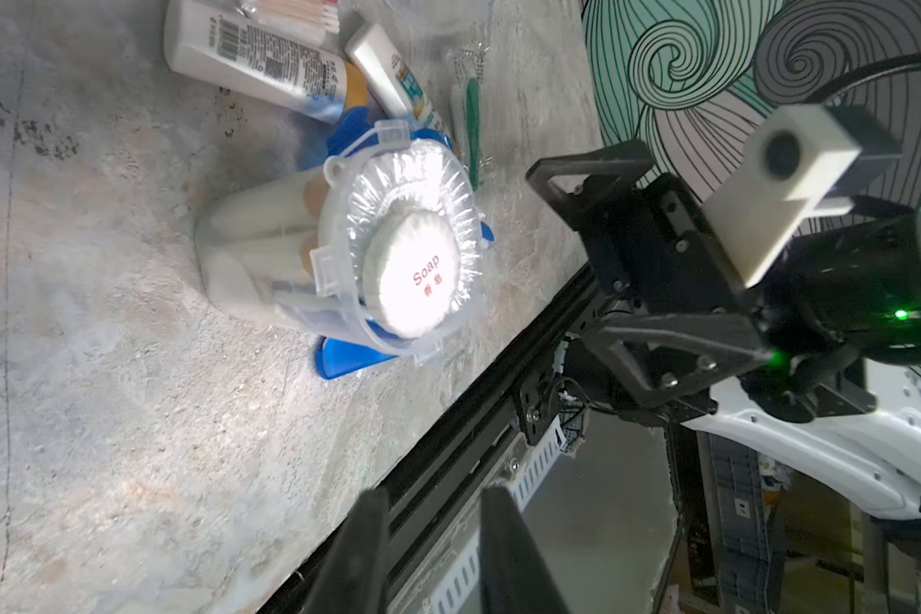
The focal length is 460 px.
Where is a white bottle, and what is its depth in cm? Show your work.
Location: (219, 48)
Endpoints: (250, 96), (276, 32)
Size in the image = sqrt((276 - 250)**2 + (96 - 32)**2) = 69 px
True size ~ 3.7 cm
Distance = focal length * true size / size in the image = 460 * 3.7 / 69 = 24.7 cm
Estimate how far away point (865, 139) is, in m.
0.194
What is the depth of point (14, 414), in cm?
19.6
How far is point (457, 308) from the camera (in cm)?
18.8
